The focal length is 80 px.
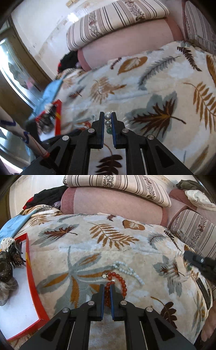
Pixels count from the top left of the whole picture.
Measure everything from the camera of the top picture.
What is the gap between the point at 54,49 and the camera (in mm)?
831

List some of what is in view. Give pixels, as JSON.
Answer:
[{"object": "green bead", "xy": [108, 131]}, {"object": "pearl strand", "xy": [107, 120]}]

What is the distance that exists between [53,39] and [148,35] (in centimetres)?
103.9

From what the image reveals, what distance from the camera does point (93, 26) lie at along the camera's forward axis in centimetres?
38.1

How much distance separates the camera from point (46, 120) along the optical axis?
282mm

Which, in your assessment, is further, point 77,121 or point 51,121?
point 51,121

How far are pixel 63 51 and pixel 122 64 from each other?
0.858 m

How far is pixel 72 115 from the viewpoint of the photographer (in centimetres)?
30.4

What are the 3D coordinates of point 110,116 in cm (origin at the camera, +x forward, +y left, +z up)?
(12.0, -0.6, -3.6)

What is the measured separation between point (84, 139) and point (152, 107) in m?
0.174

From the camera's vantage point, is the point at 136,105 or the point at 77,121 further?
the point at 77,121

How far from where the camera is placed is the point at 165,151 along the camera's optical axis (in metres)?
0.042

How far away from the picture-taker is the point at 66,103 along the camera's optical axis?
0.400 m

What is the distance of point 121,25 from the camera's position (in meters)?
0.339

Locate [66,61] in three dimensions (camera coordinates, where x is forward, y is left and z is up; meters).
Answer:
(0.748, 0.415, 0.323)

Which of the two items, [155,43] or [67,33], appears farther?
[67,33]

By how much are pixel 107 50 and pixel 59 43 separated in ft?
2.381

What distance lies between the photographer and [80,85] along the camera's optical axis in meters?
0.458
